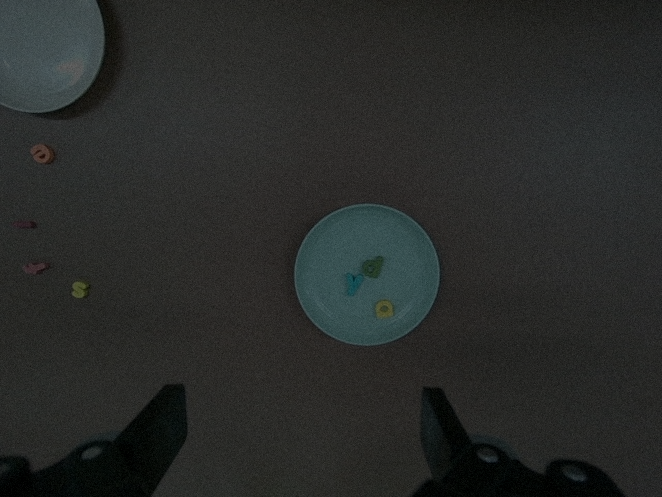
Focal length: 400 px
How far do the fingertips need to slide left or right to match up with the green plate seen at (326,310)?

0.4 centimeters right.

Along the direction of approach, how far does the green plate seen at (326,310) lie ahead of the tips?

40.4 centimeters.

